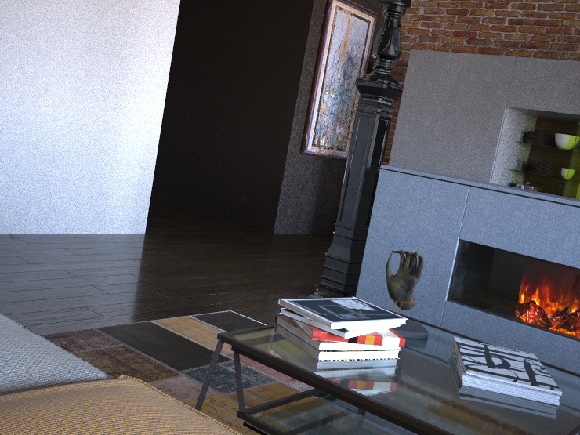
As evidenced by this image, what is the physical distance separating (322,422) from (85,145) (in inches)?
131

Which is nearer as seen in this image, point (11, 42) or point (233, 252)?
point (11, 42)

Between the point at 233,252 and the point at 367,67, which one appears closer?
the point at 233,252

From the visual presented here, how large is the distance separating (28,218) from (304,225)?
2925mm

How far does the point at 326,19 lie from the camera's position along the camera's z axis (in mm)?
6246

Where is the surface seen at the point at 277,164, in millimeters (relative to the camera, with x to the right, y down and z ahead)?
(-111, -486, 6343)

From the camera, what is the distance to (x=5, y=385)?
4.24 feet

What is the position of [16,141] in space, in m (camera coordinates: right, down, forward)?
(-1.67, -0.46, 4.23)

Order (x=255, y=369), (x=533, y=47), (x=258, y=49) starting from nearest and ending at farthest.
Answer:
(x=255, y=369) < (x=533, y=47) < (x=258, y=49)

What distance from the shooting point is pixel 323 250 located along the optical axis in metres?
5.90

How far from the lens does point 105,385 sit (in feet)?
4.36

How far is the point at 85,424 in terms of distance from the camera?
1.07 metres

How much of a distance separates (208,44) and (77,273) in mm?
3858

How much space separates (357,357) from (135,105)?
3613 millimetres

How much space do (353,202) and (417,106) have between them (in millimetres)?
2416

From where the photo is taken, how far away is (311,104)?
6332 millimetres

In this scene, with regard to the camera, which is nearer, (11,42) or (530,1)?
(11,42)

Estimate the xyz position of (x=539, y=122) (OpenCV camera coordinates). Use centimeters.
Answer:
(214, -81, 599)

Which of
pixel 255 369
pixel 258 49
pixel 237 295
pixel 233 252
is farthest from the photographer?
pixel 258 49

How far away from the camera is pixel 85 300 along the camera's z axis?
318 cm

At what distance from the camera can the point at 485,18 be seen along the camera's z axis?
6.31m

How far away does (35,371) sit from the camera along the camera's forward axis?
137 cm

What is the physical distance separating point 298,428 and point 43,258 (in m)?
2.56
